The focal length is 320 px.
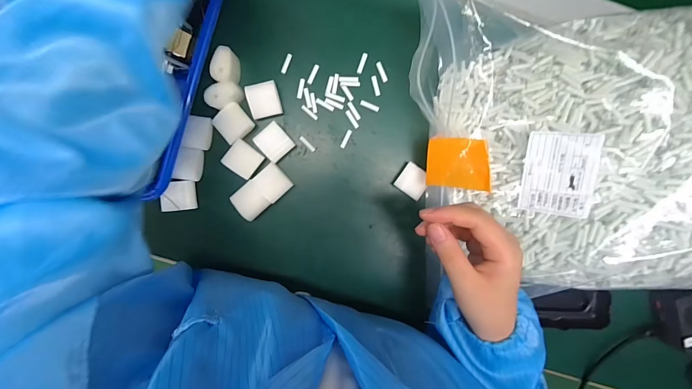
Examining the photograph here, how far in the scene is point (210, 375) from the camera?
0.590 ft

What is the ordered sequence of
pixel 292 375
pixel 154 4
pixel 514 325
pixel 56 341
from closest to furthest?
1. pixel 56 341
2. pixel 292 375
3. pixel 154 4
4. pixel 514 325

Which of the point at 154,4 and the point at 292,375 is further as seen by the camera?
the point at 154,4

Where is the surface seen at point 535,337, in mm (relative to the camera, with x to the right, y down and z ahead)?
(165, 124, 274)

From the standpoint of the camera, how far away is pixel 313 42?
0.362 meters

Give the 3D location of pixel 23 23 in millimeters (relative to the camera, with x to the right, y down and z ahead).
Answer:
(-181, -96, 177)

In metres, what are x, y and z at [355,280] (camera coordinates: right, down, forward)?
(0.012, 0.106, 0.389)

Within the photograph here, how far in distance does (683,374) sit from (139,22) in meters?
0.698

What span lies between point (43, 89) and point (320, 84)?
0.241 meters

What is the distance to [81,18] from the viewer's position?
0.185 metres

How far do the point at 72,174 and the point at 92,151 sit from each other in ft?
0.070

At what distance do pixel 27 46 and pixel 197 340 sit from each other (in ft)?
0.647

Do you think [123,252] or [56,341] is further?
[123,252]

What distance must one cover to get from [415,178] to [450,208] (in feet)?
0.446

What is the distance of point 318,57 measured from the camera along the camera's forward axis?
36.3 cm

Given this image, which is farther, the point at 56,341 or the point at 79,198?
the point at 79,198

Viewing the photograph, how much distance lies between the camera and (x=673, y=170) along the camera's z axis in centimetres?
28.5

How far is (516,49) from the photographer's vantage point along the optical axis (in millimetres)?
351

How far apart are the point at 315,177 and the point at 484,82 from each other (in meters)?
0.224

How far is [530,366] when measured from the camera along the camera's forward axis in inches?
11.12

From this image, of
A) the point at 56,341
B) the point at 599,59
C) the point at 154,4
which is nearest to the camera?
the point at 56,341

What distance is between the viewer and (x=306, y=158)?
1.228 feet

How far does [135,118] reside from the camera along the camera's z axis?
0.228m
